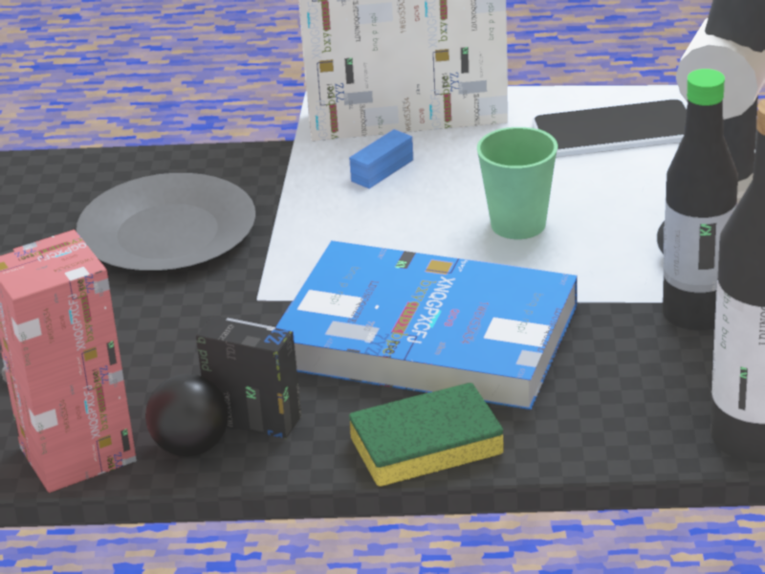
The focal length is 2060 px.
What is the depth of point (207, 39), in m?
3.950
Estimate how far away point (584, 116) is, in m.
2.075
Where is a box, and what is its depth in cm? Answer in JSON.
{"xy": [63, 361], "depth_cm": 159.0}
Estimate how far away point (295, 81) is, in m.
3.794
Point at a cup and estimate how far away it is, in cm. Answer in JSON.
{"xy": [517, 179], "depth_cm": 186.3}
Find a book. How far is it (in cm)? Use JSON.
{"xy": [430, 321], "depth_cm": 175.7}
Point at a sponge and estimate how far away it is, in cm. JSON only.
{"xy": [426, 433], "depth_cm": 164.3}
